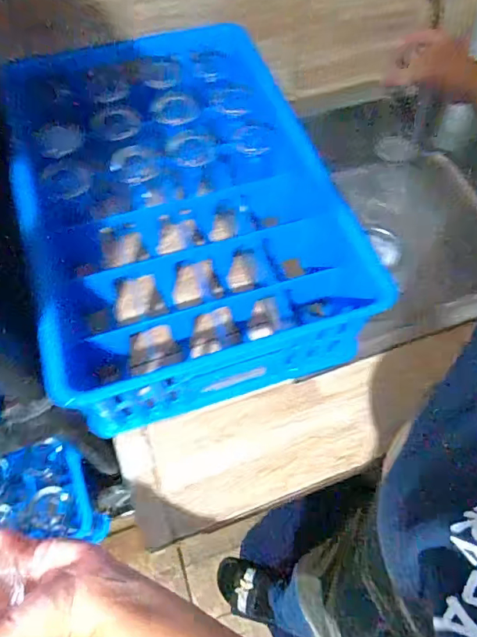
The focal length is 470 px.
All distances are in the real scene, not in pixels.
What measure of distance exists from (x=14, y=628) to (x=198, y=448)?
239 mm

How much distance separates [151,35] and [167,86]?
3.59 inches

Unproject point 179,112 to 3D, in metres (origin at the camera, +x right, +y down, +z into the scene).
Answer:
(-0.078, -0.272, 0.605)

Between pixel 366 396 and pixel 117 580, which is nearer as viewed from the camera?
pixel 117 580

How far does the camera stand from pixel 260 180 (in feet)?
1.989

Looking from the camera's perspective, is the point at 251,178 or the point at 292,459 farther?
the point at 251,178

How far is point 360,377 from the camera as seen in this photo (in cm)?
57.3

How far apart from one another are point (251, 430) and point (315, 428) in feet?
0.244

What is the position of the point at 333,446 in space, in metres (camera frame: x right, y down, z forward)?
(0.107, 0.144, 0.532)

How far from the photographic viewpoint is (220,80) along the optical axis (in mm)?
630

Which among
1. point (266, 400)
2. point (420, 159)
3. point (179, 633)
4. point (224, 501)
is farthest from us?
point (420, 159)

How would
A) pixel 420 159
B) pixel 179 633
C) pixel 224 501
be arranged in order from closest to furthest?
pixel 179 633
pixel 224 501
pixel 420 159

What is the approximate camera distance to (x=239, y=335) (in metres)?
0.596

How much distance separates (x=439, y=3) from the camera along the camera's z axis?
2.628 ft

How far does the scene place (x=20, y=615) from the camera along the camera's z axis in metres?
0.334

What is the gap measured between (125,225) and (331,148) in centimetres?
47.2

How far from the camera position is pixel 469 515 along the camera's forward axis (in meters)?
0.207

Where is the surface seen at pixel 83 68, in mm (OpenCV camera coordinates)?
(-203, -328, 599)

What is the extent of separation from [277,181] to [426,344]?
0.927 ft

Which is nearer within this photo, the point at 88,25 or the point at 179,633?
the point at 179,633

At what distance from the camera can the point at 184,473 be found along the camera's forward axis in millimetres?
514

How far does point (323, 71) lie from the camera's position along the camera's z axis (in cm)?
80.4

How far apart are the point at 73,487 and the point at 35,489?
0.181ft
